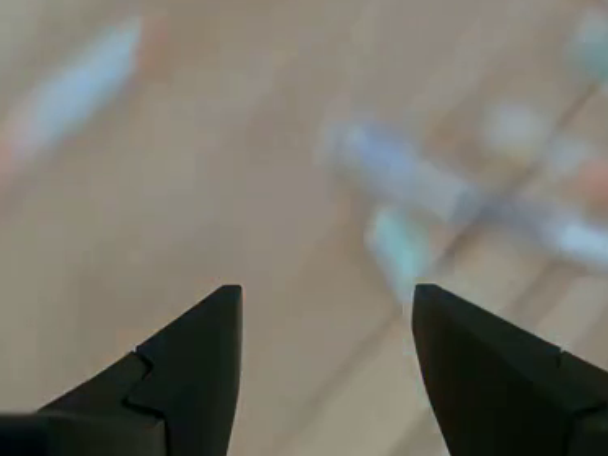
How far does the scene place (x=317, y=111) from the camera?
23.2cm

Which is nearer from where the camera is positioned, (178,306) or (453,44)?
(178,306)

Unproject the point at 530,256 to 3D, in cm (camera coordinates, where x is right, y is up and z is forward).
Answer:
(11.6, -1.4, 27.8)

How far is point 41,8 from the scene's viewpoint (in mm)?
189

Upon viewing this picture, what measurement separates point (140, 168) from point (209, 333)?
13.8 centimetres

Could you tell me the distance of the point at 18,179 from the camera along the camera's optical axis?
18.8 cm

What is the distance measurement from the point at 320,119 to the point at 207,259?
0.258 ft

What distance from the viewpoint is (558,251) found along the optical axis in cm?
28.5

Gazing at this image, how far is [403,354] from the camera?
0.821ft

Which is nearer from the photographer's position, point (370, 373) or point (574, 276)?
point (370, 373)

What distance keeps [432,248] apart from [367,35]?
10.4 centimetres

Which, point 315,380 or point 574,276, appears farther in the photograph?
point 574,276

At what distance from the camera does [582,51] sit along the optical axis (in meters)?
0.290

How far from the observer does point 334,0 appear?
0.768 ft

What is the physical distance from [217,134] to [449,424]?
0.155 metres

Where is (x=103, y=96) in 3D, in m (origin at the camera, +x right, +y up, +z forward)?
(-0.077, 0.050, 0.197)

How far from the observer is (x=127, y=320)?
204 millimetres

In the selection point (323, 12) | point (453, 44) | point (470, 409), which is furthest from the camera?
point (453, 44)

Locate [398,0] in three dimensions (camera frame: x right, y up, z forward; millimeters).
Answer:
(44, 107, 247)

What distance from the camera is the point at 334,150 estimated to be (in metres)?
0.236

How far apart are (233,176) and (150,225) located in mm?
39

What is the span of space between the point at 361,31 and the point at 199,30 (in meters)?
0.075

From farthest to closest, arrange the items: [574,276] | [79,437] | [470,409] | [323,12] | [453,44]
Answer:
1. [574,276]
2. [453,44]
3. [323,12]
4. [470,409]
5. [79,437]
